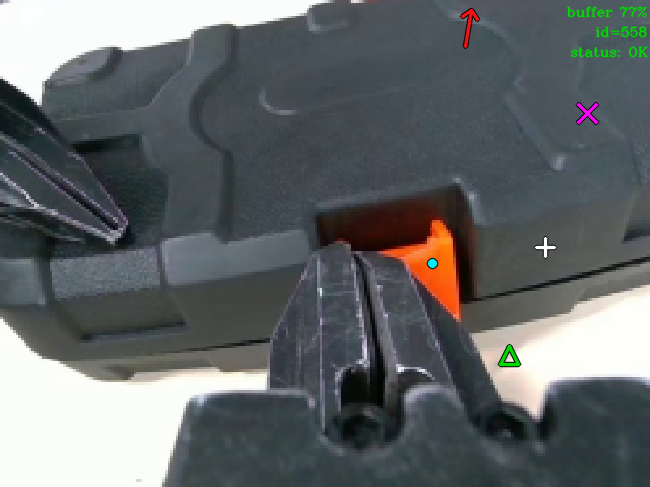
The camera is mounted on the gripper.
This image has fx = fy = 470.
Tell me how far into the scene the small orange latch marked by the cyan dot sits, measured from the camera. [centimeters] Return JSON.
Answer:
{"estimate_cm": 11.3}
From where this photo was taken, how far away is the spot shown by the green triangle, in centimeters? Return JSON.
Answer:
{"estimate_cm": 14.6}
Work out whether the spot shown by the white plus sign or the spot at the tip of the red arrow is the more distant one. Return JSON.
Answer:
{"estimate": "spot at the tip of the red arrow"}
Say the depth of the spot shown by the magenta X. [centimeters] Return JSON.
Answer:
{"estimate_cm": 11.7}
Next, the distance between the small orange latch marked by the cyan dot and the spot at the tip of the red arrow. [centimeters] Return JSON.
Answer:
{"estimate_cm": 9.8}
